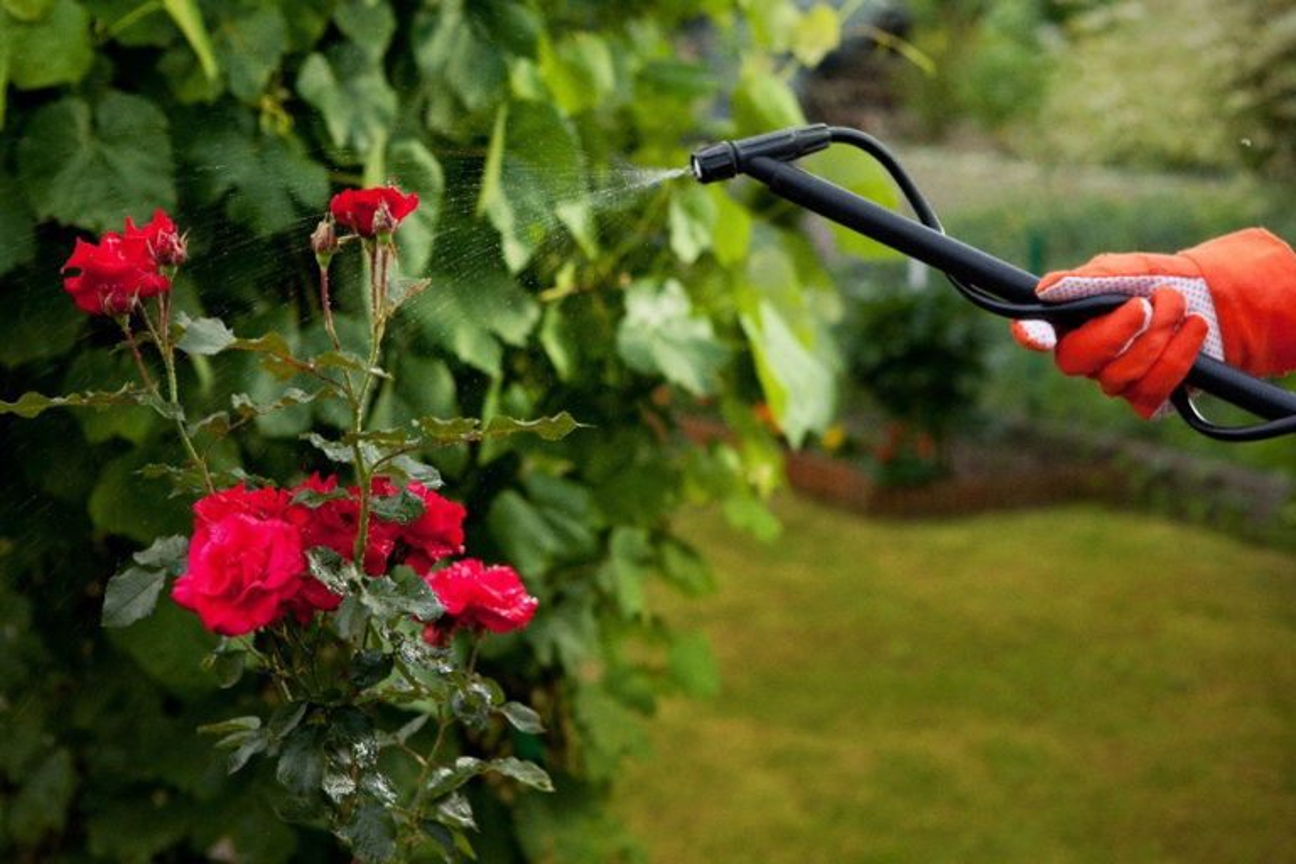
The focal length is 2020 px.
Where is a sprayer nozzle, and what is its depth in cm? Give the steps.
Pixel: (758, 147)
Endpoints: (692, 167), (831, 132)
Apparent size = sqrt((831 - 692)^2 + (167 - 132)^2) = 143 px
True size ≈ 9.0 cm
Distance = focal length * true size / apparent size = 2020 * 9.0 / 143 = 127.1 cm
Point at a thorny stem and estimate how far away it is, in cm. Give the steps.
Pixel: (365, 395)
Endpoints: (358, 564), (375, 243)
Apparent size = sqrt((375 - 358)^2 + (564 - 243)^2) = 321 px
True size ≈ 19.2 cm
Distance = focal length * true size / apparent size = 2020 * 19.2 / 321 = 120.8 cm
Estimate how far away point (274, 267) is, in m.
1.688
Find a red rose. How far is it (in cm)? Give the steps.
Pixel: (248, 564)
Endpoints: (216, 493), (274, 623)
Apparent size = sqrt((274 - 216)^2 + (623 - 493)^2) = 142 px
True size ≈ 8.0 cm
Distance = focal length * true size / apparent size = 2020 * 8.0 / 142 = 113.8 cm
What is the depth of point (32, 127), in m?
1.661
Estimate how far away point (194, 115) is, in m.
1.739
